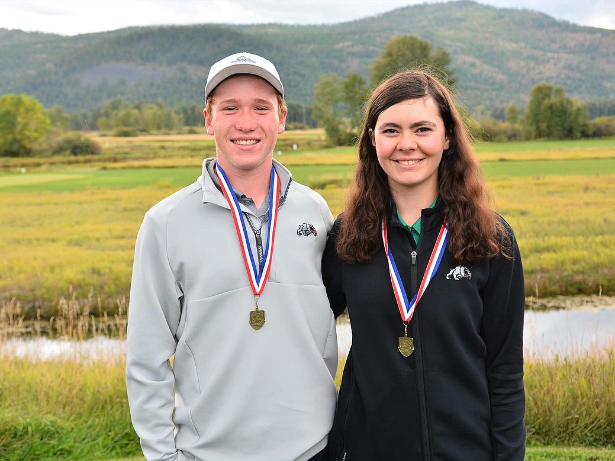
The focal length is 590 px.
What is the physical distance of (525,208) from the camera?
30102mm

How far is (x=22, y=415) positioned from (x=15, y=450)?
364 mm

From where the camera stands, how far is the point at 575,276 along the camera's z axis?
62.1 ft

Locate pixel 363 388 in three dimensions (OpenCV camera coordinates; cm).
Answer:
(25, 71, 265)

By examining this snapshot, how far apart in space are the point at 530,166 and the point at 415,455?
54120 millimetres

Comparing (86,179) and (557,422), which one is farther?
(86,179)

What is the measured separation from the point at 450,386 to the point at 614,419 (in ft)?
14.1

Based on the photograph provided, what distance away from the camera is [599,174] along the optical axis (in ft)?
146

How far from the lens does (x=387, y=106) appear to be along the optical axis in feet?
9.03

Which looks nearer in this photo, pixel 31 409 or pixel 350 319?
pixel 350 319

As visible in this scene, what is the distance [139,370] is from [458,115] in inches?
74.6

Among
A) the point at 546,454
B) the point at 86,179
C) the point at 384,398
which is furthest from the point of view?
the point at 86,179

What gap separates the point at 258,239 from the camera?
2.71 metres

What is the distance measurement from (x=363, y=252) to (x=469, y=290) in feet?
1.63

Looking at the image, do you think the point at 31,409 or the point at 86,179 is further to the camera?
the point at 86,179

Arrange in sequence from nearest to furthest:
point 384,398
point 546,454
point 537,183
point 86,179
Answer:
1. point 384,398
2. point 546,454
3. point 537,183
4. point 86,179

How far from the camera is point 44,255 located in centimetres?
2454

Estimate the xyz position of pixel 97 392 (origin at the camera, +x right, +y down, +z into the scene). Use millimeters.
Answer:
(-2357, 1819, 6617)

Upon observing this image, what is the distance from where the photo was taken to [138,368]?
2.59 meters

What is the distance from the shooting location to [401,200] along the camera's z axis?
2839mm

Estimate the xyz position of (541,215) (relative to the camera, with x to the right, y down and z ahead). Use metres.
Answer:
(11.18, -0.71, 28.29)

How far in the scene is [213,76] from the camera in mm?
2725

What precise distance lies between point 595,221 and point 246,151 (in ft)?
89.0
